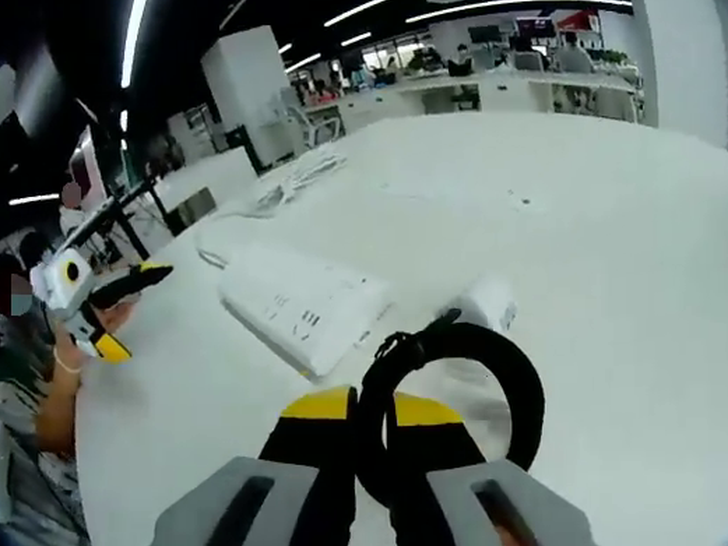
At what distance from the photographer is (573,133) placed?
458mm

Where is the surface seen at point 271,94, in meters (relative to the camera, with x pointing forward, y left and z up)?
(3.667, 1.396, 2.643)

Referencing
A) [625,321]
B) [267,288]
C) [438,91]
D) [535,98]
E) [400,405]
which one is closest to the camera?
[400,405]

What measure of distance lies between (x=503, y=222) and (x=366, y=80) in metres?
3.863

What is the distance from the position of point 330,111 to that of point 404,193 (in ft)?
10.247

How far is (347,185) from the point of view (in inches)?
20.05

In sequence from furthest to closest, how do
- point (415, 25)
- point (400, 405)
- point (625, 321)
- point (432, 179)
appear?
point (415, 25)
point (432, 179)
point (625, 321)
point (400, 405)

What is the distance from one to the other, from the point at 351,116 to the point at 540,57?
89.28 inches

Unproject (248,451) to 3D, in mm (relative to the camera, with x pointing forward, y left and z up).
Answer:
(175, 85, -130)

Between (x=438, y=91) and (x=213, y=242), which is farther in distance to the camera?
(x=438, y=91)

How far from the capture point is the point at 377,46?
4233 mm

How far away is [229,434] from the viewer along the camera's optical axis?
190mm

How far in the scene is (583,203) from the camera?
0.267 meters

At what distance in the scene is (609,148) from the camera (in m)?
0.361

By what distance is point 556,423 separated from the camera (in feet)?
0.408

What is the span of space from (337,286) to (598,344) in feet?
0.664

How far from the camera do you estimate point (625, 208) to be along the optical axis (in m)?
0.235

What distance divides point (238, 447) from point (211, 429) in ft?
0.123

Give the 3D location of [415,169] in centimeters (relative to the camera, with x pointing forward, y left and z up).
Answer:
(47.7, -8.7, 17.6)

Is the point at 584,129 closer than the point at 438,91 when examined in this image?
Yes

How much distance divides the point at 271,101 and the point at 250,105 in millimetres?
340

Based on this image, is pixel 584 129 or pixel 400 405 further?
pixel 584 129

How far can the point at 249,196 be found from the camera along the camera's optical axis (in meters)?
0.671
